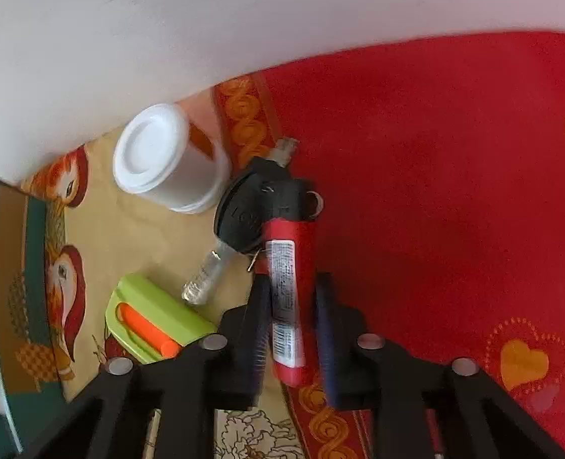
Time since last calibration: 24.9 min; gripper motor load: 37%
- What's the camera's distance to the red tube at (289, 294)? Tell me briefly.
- 10.8 cm from the camera.
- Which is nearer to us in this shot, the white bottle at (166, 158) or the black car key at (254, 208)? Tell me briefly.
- The white bottle is the nearer one.
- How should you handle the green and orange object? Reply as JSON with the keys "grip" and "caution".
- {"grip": "close gently on its green sides", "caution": "avoid knocking the items beside it"}
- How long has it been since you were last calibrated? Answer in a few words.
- 24.9 minutes
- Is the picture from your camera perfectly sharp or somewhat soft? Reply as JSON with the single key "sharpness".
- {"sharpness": "somewhat soft"}
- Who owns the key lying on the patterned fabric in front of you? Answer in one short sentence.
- I can't tell who owns the key from the photo.
